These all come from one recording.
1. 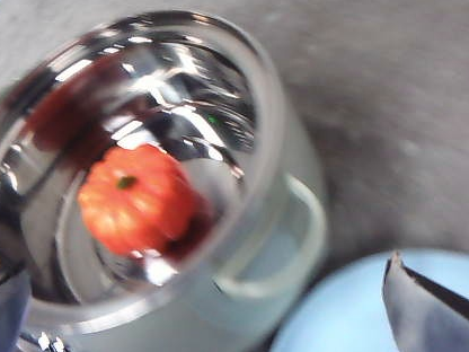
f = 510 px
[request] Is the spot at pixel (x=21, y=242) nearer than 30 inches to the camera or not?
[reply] yep
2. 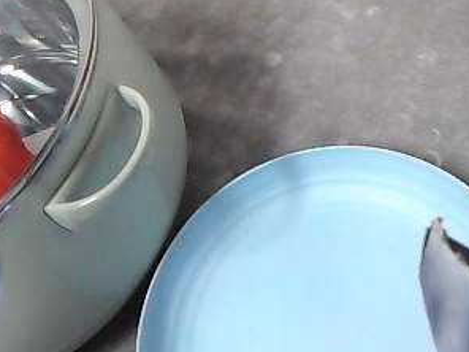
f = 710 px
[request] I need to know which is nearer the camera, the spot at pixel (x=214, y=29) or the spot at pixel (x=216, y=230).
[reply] spot at pixel (x=216, y=230)
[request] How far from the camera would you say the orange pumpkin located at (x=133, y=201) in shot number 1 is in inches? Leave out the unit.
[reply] 13.2
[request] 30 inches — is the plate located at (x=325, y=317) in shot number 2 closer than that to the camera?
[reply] yep
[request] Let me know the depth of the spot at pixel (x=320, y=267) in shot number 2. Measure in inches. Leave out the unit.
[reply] 15.5
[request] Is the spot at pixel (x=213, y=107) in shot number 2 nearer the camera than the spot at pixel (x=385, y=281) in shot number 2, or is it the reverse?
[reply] spot at pixel (x=385, y=281) in shot number 2
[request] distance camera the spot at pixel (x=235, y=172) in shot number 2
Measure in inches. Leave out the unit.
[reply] 17.5
